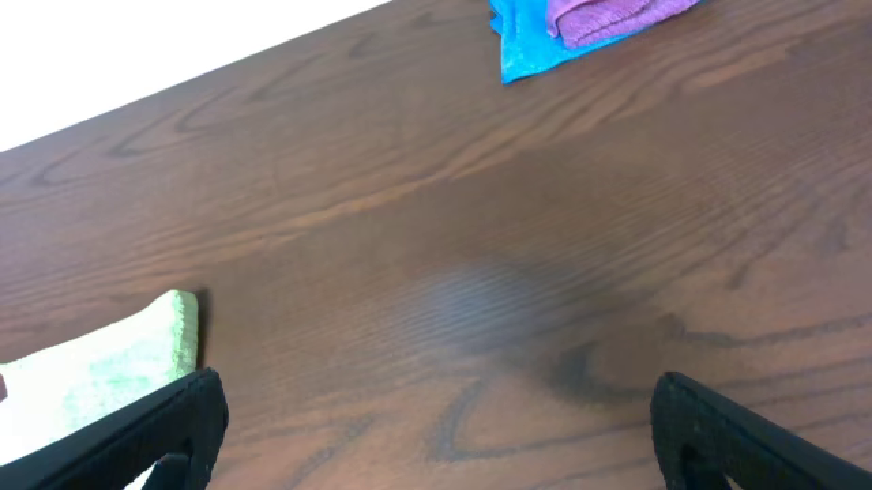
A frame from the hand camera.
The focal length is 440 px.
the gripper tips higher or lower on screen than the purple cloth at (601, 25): lower
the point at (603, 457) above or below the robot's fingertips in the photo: below
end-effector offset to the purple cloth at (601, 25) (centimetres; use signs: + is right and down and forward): 16, -9, 41
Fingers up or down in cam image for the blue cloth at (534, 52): up
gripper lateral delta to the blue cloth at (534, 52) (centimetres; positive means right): 10
